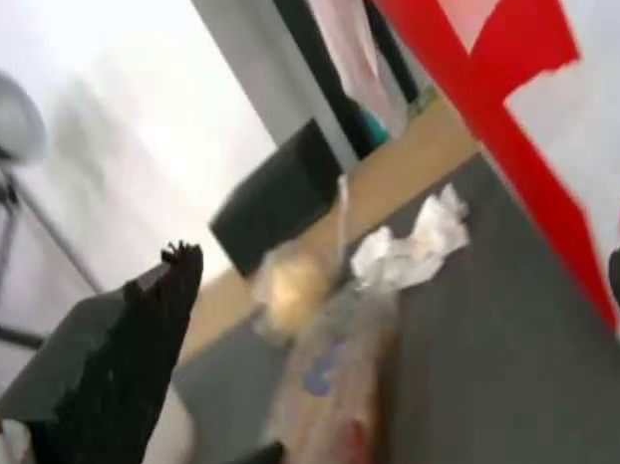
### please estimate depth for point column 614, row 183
I'd say 17.2 centimeters.

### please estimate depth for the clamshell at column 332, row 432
I'd say 30.7 centimeters.

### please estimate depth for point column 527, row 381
I'd say 27.1 centimeters.

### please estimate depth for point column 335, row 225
I'd say 71.5 centimeters.

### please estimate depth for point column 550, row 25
I'd say 16.4 centimeters.

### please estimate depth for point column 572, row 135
I'd say 17.6 centimeters.

